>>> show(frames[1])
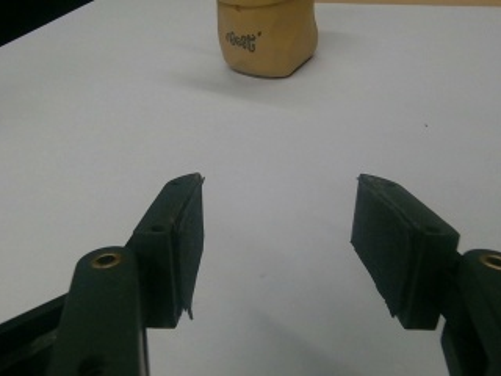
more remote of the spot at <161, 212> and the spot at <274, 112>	spot at <274, 112>
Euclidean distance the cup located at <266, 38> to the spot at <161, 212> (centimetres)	21.7
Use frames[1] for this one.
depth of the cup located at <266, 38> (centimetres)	25.8
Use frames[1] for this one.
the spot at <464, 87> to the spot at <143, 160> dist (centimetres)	22.9
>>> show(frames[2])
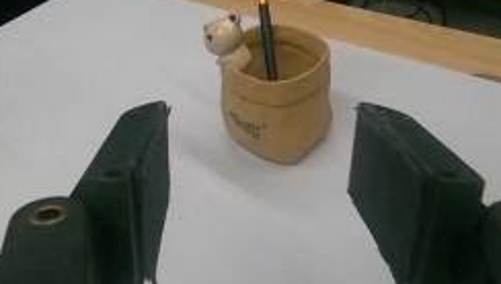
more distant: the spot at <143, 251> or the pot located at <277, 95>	pot located at <277, 95>
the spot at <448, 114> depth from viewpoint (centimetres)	35.5
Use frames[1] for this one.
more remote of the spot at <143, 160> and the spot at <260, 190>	spot at <143, 160>
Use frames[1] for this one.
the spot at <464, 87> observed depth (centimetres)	23.2
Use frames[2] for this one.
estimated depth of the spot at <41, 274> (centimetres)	5.6
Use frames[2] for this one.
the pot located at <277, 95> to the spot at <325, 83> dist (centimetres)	3.9
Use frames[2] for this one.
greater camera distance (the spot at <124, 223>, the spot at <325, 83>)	spot at <325, 83>
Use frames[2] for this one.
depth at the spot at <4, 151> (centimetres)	39.0
